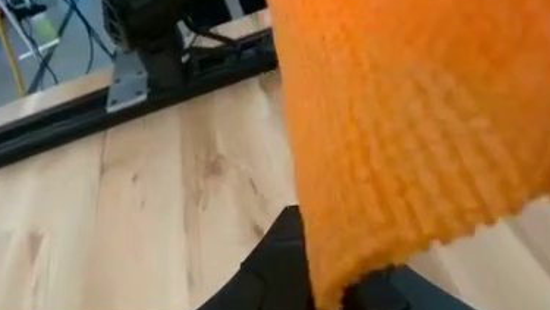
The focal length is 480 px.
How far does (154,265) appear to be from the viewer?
0.38 meters

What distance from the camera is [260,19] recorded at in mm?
676

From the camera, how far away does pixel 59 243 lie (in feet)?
1.44

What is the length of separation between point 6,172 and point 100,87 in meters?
0.16

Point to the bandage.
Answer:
(455, 65)

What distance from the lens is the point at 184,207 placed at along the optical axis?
1.399ft

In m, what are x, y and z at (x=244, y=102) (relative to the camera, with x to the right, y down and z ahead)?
(-0.035, -0.059, 0.534)

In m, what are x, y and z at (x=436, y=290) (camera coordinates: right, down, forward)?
(0.022, 0.019, 0.067)

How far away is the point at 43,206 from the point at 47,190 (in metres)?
0.03

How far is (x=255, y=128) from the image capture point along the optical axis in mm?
487

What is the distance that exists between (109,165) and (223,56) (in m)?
0.19

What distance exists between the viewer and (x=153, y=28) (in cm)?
51.3

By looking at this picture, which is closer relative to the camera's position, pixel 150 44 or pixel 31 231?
pixel 31 231

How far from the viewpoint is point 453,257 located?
312 mm

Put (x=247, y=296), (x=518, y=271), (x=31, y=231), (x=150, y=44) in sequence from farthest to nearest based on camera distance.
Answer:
(x=150, y=44), (x=31, y=231), (x=518, y=271), (x=247, y=296)

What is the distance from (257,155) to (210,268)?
0.425 ft

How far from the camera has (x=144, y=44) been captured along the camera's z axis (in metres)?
0.53

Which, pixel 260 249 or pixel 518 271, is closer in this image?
pixel 260 249
